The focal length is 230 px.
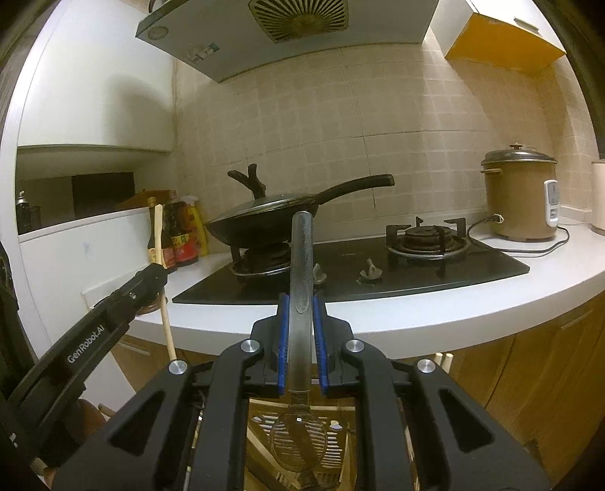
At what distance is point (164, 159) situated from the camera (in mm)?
921

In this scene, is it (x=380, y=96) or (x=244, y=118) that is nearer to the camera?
(x=380, y=96)

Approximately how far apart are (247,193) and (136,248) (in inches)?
19.05

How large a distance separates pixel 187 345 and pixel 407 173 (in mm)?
822

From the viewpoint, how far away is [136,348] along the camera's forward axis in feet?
1.367

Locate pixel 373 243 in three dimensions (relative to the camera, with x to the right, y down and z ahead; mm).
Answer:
(214, -9, 668)

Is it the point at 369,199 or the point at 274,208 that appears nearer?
the point at 274,208

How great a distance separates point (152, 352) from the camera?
1.320 ft

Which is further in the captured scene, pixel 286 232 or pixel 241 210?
pixel 286 232

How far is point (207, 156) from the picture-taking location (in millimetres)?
894

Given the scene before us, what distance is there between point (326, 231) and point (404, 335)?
625mm

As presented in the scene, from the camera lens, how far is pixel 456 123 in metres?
0.643

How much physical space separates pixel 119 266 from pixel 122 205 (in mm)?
352

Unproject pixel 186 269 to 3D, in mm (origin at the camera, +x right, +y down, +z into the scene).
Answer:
(-398, 83, 739)

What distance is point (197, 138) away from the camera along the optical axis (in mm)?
886

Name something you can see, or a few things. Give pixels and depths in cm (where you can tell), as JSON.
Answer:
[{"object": "stove", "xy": [378, 272], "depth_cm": 39.0}, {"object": "metal spoon", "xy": [301, 264], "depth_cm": 13.3}, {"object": "rice cooker", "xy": [520, 196]}]

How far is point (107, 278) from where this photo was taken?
1.799ft

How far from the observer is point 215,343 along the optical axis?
32.3 cm
